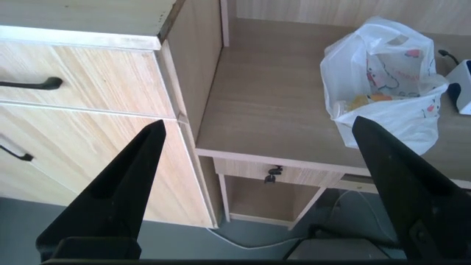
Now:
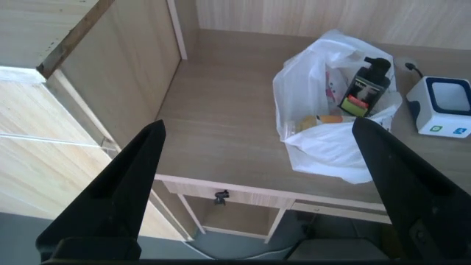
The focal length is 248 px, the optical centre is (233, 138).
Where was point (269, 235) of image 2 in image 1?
[296, 221]
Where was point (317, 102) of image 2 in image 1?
[360, 85]
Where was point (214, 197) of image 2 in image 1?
[264, 175]
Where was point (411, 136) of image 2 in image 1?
[452, 116]
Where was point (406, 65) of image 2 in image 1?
[439, 51]
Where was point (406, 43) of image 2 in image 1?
[437, 31]
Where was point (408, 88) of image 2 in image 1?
[444, 72]
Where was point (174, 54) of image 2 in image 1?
[217, 41]
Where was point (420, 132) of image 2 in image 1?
[461, 112]
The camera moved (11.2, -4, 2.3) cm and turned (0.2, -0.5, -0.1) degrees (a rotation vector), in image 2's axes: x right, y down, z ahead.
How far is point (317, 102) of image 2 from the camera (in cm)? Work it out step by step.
In image 1: (360, 85)
Lens distortion: small
Without the rotation = (360, 85) rotated by (-0.2, 0.5, 0.1) degrees = (363, 86)
Parallax in x = 363 − 317 = 46 px
Pixels from centre = 363 − 233 = 130 px
Depth = (focal length × move right − pixels from centre × move ahead) ÷ parallax = (248 × 11.2 − 130 × 2.3) ÷ 46 = (2777.6 − 299) ÷ 46 = 2478.6 ÷ 46 = 53.9 cm
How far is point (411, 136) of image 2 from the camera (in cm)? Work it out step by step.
In image 1: (452, 116)
Lens distortion: small
Without the rotation = (452, 116) rotated by (-0.2, 0.5, 0.1) degrees = (456, 117)
Parallax in x = 456 − 411 = 45 px
Pixels from centre = 456 − 233 = 223 px
Depth = (focal length × move right − pixels from centre × move ahead) ÷ parallax = (248 × 11.2 − 223 × 2.3) ÷ 45 = (2777.6 − 512.9) ÷ 45 = 2264.7 ÷ 45 = 50.3 cm
